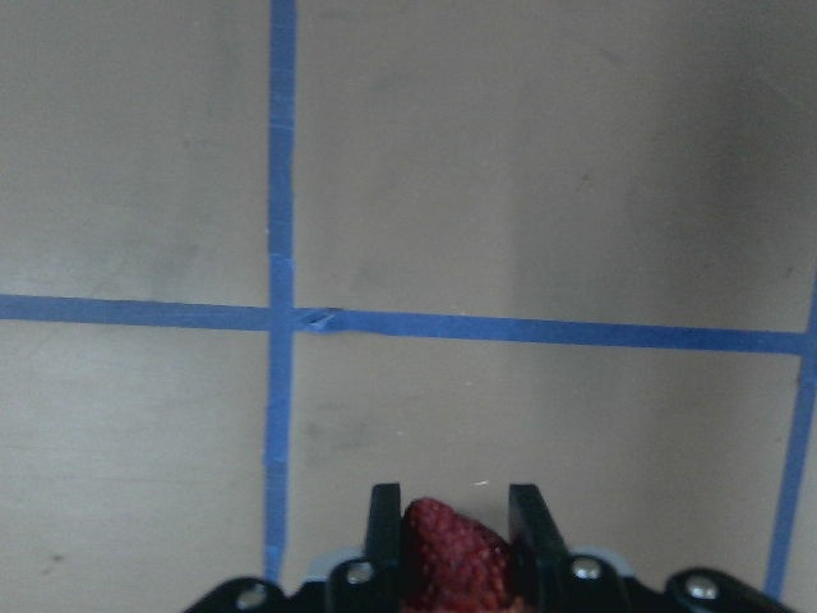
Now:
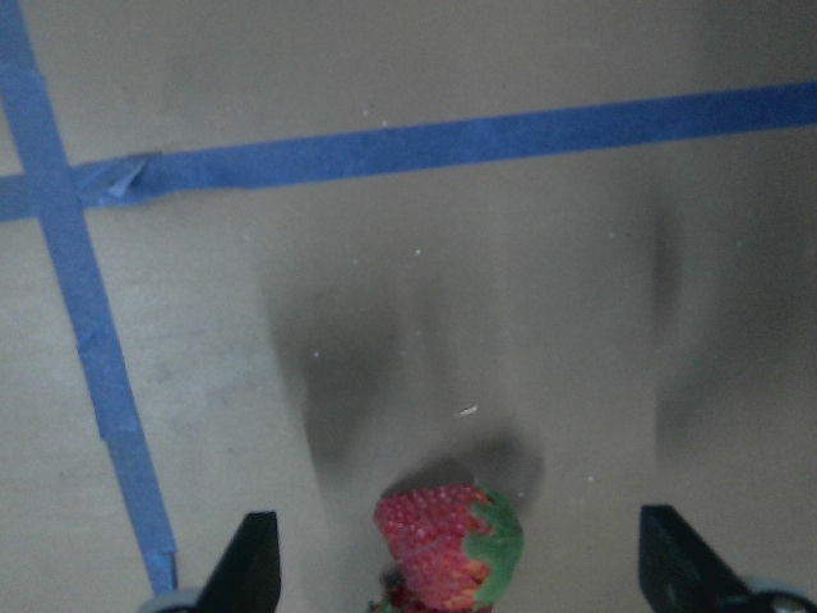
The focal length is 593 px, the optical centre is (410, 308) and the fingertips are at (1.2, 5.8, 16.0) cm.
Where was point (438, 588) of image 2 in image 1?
[477, 593]
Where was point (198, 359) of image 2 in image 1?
[332, 425]
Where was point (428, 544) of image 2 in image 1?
[470, 555]
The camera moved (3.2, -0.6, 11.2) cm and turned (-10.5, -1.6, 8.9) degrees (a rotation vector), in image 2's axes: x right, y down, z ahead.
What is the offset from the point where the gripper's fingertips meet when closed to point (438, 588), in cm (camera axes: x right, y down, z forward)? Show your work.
Match in image 1: (477, 593)
Lens distortion: small
With the camera's turn undone = (477, 593) rotated by (10.5, 1.6, -8.9) degrees = (522, 456)
Disparity in y = 456 - 588 = -132 px
Pixels from centre = 456 - 308 = 148 px
Depth = (focal length * move down - pixels from centre * move ahead) / disparity = (593 * (-0.6) - 148 * 11.2) / (-132) = (-355.8 - 1657.6) / (-132) = -2013.4 / (-132) = 15.3 cm
Right of the camera = (x - centre x) * depth / focal length = (438 - 410) * 15.3 / 593 = 0.7 cm
Down from the camera = (y - centre y) * depth / focal length = (588 - 308) * 15.3 / 593 = 7.2 cm
Offset = (right, down, depth) - fingertips = (0.7, 7.2, 15.3) - (1.2, 5.8, 16.0) = (-0.5, 1.4, -0.7) cm
Between the fingers? maybe
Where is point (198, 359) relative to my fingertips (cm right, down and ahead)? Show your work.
Match in image 1: (332, 425)
Lens distortion: small
With the camera's turn undone = (332, 425) rotated by (10.5, 1.6, -8.9) degrees = (360, 324)
Disparity in x = 360 - 198 = 162 px
Pixels from centre = 360 - 410 = -50 px
Depth = (focal length * move right - pixels from centre * move ahead) / disparity = (593 * 3.2 - (-50) * 11.2) / 162 = (1897.6 - (-560)) / 162 = 2457.6 / 162 = 15.2 cm
Right of the camera = (x - centre x) * depth / focal length = (198 - 410) * 15.2 / 593 = -5.4 cm
Down from the camera = (y - centre y) * depth / focal length = (359 - 308) * 15.2 / 593 = 1.3 cm
Offset = (right, down, depth) - fingertips = (-5.4, 1.3, 15.2) - (1.2, 5.8, 16.0) = (-6.6, -4.5, -0.8) cm
Between the fingers? no
